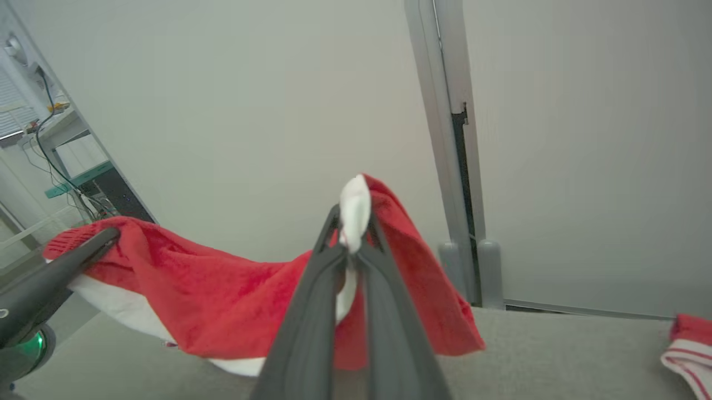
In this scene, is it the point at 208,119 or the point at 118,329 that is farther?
the point at 208,119

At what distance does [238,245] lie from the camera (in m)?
0.830

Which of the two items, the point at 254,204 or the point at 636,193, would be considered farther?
the point at 254,204

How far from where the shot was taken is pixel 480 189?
0.466 metres

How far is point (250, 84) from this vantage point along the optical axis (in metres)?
0.520

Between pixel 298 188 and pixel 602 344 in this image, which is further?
pixel 298 188

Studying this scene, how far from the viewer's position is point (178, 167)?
0.742 meters

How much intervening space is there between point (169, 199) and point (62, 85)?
415 mm

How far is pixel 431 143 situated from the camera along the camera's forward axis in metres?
0.452

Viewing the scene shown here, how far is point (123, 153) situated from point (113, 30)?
0.379m

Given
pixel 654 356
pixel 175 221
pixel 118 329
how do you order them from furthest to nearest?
pixel 175 221, pixel 118 329, pixel 654 356

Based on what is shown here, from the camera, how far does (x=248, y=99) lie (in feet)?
1.768

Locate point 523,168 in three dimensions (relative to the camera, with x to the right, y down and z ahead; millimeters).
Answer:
(262, -42, 423)

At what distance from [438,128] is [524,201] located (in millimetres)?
189

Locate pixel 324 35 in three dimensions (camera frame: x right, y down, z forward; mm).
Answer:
(-49, -249, 425)

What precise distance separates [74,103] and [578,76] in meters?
1.174

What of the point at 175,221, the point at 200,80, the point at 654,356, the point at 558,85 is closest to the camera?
the point at 654,356

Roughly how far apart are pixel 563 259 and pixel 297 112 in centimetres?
55.0

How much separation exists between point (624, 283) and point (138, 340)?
0.777m

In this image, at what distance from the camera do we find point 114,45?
59.3 centimetres

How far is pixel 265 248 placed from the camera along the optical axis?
2.572 feet

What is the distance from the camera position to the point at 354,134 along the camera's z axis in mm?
492

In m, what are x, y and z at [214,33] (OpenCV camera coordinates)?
(-0.257, -0.295, 0.492)
